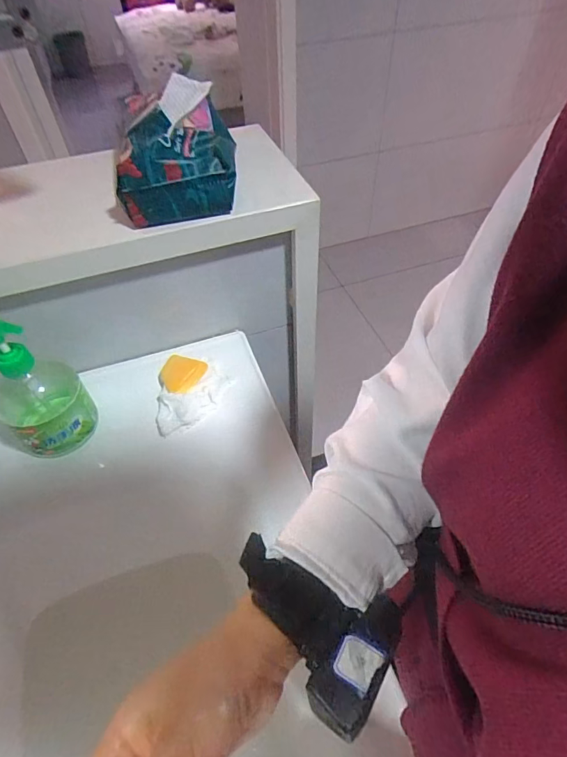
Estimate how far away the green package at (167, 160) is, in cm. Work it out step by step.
Opposite edges: (175, 73), (175, 223)
Real size ≈ 16.2 cm
Size in the image = 223 - 73 = 150 px
Focal length ≈ 440 px
Depth = focal length × real size / size in the image = 440 × 16.2 / 150 = 47.5 cm
